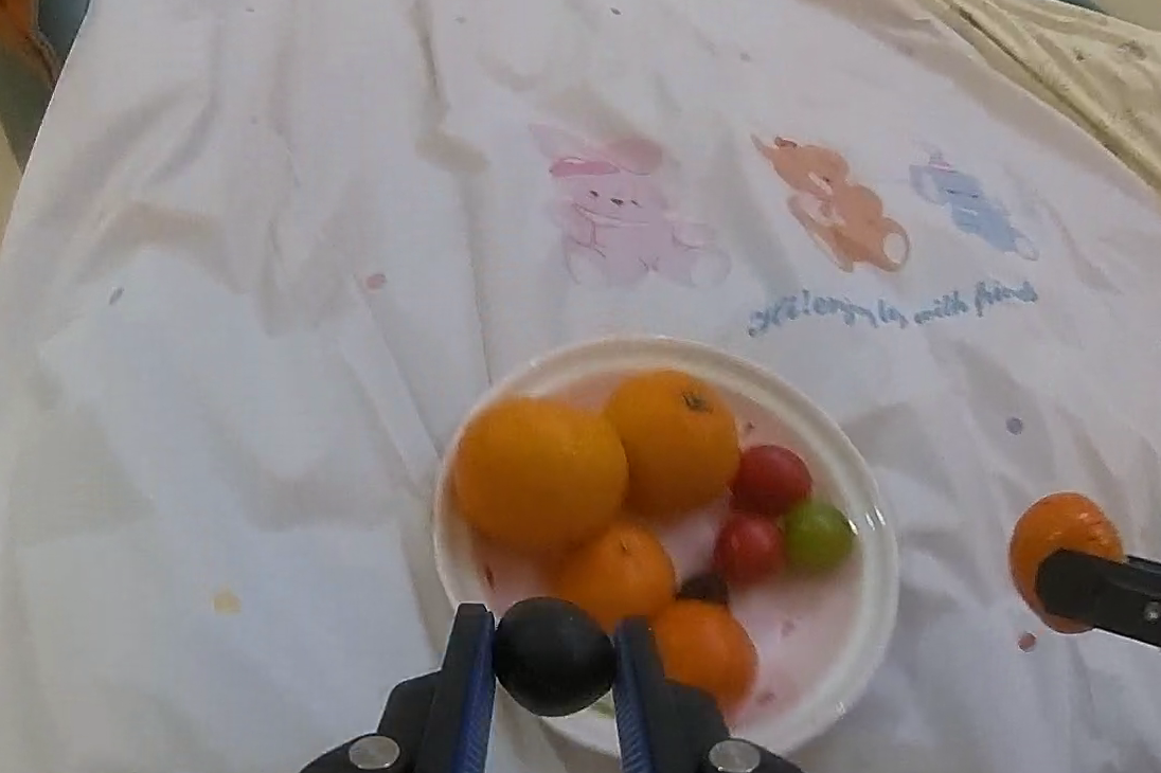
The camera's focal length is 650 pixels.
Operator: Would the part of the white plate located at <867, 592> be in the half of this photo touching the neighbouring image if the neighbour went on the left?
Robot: No.
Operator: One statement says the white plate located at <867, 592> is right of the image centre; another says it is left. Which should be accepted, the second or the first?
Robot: The first.
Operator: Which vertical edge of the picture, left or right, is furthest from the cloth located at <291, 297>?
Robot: Right.
